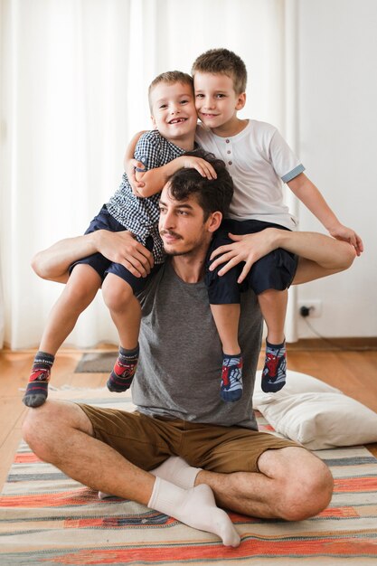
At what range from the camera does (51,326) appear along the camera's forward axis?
7.22 ft

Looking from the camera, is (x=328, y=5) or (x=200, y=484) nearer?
(x=200, y=484)

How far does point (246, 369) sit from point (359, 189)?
2.53m

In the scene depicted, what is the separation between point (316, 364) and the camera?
4.28 metres

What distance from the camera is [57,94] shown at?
14.5 ft

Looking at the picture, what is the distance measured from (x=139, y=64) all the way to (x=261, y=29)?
0.76m

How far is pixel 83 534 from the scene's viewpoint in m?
2.08

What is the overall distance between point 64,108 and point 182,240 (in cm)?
259

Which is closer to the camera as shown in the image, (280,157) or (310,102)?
(280,157)

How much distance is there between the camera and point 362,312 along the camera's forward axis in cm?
468

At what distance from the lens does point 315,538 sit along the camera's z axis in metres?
2.07

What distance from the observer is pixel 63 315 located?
7.23 ft

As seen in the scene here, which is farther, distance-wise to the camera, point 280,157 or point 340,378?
point 340,378

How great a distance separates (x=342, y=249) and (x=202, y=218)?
44 centimetres

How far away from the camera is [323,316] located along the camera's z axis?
468cm

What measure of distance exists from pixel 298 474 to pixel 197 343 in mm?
496

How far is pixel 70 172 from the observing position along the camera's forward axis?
14.8 feet

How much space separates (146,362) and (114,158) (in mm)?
2339

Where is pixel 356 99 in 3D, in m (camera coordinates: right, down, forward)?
(1.02, -1.12, 4.50)

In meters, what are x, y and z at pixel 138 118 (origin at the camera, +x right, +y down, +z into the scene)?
(-0.30, -0.99, 4.45)

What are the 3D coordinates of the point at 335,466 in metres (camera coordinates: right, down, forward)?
(0.54, 0.67, 2.71)
